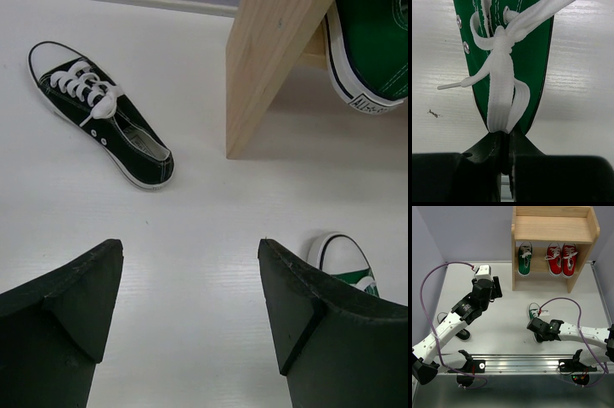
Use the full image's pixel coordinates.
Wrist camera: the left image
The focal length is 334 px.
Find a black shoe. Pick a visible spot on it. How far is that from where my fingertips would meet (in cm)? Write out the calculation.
Where the fingertips would meet: at (189, 244), depth ≈ 14.9 cm
Black shoe: at (99, 110), depth ≈ 36.4 cm
Ahead = object depth - fingertip depth = 36.4 - 14.9 = 21.5 cm
Right of the fingertips ≈ -10.8 cm
Down from the fingertips ≈ -12.4 cm
Straight-line distance = sqrt(ahead^2 + right^2 + down^2) = sqrt(21.5^2 + (-10.8)^2 + (-12.4)^2) = 27.1 cm
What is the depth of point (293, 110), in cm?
52.0
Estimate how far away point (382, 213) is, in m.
0.493
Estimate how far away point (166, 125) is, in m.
0.476
